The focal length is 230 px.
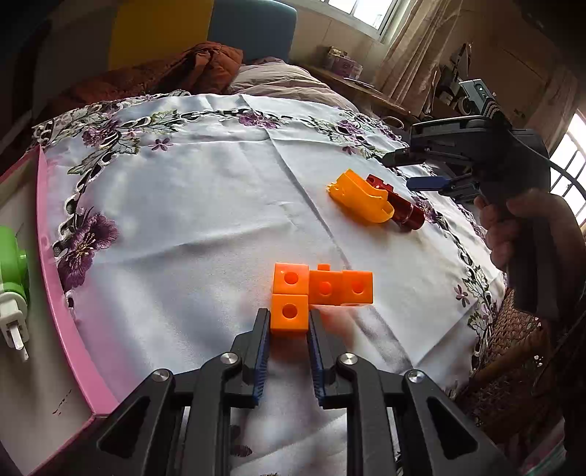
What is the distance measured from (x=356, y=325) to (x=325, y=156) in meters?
0.226

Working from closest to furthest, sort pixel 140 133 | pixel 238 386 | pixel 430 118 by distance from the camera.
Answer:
pixel 238 386 → pixel 140 133 → pixel 430 118

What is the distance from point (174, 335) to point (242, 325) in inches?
1.54

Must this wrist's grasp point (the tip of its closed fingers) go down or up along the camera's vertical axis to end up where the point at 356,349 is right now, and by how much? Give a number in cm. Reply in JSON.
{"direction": "down", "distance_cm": 2.6}

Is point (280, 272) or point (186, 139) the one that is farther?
point (186, 139)

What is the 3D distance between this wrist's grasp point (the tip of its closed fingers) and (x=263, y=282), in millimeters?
26

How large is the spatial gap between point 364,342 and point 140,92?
0.667 metres

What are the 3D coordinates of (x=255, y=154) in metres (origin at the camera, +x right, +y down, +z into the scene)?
(-0.036, -0.113, 0.231)

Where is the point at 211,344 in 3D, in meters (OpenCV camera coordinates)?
(-0.041, 0.047, 0.109)

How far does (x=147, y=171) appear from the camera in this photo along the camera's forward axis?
0.168m

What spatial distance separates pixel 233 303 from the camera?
128mm

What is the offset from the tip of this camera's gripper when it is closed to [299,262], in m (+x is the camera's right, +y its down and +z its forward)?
(0.008, -0.030, 0.030)

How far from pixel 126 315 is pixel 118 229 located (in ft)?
0.218

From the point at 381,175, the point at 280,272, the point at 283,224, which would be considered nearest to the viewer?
the point at 280,272

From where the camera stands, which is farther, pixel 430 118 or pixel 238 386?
pixel 430 118

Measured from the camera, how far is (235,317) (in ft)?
0.405

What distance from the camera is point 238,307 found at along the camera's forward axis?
0.419 feet

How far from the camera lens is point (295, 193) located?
0.208 metres

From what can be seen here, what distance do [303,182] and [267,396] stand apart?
7.68 inches

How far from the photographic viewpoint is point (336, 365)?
73 mm

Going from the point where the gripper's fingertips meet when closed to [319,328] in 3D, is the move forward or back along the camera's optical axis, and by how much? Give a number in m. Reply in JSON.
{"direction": "back", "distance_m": 0.032}

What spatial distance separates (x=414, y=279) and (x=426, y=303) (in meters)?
0.026

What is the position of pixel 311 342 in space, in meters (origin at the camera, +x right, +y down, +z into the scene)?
(0.010, 0.038, 0.095)

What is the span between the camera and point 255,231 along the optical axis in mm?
166

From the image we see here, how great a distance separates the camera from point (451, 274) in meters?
0.214

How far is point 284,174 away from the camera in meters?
0.222

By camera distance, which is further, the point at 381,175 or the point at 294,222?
the point at 381,175
